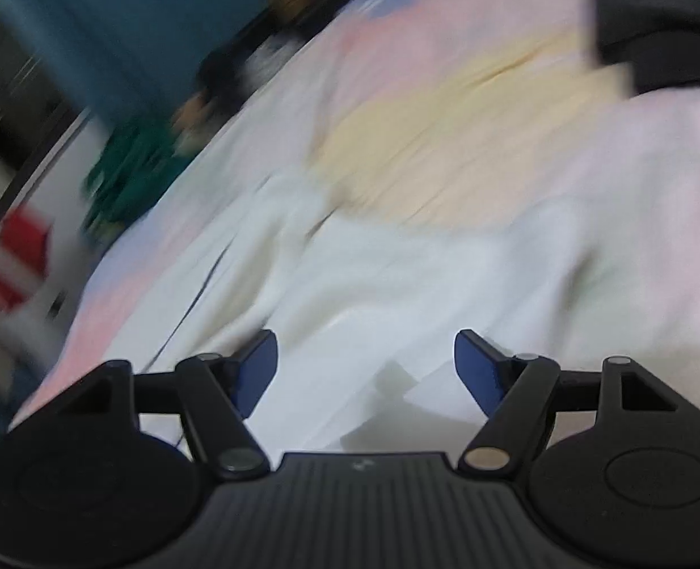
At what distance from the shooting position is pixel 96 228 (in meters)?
1.35

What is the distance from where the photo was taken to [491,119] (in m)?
0.34

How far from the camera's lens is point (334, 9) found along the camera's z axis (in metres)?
0.97

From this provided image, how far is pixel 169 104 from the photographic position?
4.871 feet

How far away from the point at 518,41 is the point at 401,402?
0.37 m

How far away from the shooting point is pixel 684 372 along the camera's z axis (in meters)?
0.15

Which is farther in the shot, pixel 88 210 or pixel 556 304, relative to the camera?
pixel 88 210

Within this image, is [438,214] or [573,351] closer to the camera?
[573,351]

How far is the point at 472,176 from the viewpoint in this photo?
0.32m

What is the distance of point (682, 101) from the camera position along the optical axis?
0.696 ft

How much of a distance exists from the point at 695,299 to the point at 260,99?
2.132ft

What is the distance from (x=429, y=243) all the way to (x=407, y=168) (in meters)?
0.10

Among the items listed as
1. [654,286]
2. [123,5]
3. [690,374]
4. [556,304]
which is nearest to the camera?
[690,374]

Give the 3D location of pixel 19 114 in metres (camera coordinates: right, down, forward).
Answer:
(-1.420, -0.667, 1.283)

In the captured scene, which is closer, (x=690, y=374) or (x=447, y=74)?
(x=690, y=374)

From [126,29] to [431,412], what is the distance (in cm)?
172.3

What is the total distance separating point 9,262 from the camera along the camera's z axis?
3.097 feet

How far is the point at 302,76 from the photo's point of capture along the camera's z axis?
604 millimetres

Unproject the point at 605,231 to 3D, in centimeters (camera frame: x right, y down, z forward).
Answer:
(15.6, -2.9, 22.4)

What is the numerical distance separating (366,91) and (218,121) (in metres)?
0.90

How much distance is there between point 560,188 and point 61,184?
69.92 inches

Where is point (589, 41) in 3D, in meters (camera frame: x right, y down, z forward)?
(0.223, -0.221, 0.300)

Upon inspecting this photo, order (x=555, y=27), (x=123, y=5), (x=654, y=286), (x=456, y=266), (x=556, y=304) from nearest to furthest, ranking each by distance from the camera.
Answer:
(x=654, y=286) → (x=556, y=304) → (x=456, y=266) → (x=555, y=27) → (x=123, y=5)
